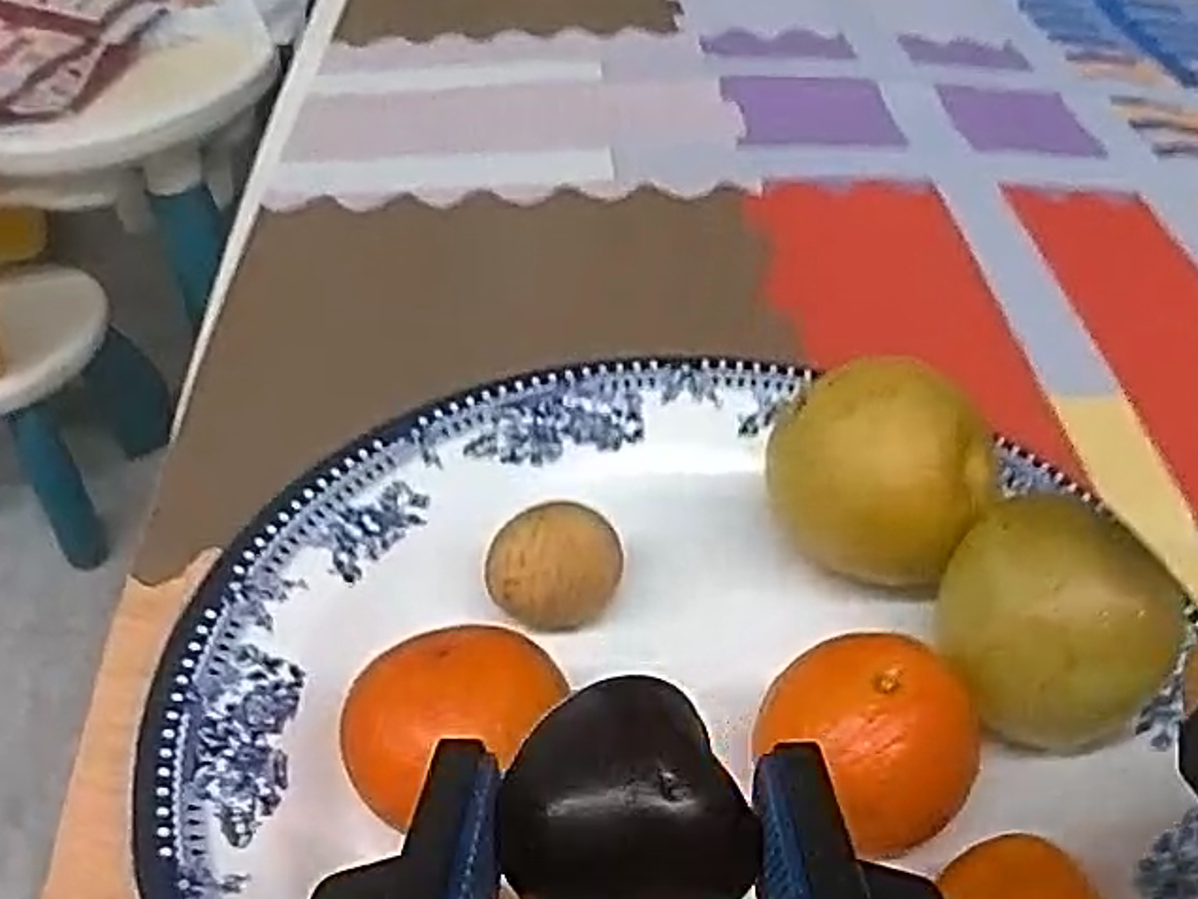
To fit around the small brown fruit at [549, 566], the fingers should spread 3cm.
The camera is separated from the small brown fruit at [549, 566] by 23cm.
